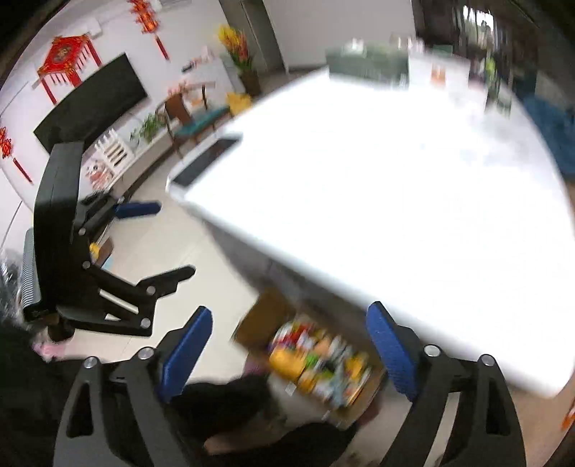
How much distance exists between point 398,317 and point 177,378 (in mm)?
168

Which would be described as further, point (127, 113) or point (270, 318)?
point (127, 113)

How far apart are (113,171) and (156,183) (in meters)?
0.526

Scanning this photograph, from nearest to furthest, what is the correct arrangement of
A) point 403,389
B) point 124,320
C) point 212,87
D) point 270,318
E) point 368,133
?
point 403,389 < point 124,320 < point 368,133 < point 270,318 < point 212,87

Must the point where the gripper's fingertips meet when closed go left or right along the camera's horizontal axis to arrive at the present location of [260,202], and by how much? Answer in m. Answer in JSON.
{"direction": "left", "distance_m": 0.038}

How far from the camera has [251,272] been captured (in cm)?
57.9

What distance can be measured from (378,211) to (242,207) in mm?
168

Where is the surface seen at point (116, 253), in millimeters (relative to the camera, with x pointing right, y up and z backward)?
(-1526, -39, -1515)

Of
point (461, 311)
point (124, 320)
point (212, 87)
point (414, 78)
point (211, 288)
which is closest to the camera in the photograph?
point (124, 320)

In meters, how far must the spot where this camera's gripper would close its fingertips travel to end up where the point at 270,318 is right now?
0.592

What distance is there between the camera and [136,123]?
1601 mm

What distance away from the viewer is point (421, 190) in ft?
0.737

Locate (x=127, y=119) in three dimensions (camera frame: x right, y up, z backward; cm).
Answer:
(-165.3, 132.1, -149.5)

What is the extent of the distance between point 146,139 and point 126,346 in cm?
197.5

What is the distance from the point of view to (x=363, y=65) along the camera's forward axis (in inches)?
16.30

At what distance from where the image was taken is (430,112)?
0.316 metres

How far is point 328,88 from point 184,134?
1315 millimetres

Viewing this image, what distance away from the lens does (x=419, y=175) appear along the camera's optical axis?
0.778ft

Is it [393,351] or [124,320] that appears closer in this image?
[393,351]

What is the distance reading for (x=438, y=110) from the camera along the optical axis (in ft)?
1.040

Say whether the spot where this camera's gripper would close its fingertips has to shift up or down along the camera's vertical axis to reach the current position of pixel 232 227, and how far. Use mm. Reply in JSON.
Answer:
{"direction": "up", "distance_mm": 63}

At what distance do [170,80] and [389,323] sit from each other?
9.268ft

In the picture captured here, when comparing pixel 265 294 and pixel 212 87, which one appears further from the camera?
pixel 212 87

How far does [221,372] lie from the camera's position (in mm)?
826

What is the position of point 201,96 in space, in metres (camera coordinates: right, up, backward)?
(-1.054, 1.823, -2.020)

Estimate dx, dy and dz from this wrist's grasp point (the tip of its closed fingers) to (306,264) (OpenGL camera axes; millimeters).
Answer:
(15, 21, -85)

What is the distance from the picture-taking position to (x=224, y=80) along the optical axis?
215.7cm
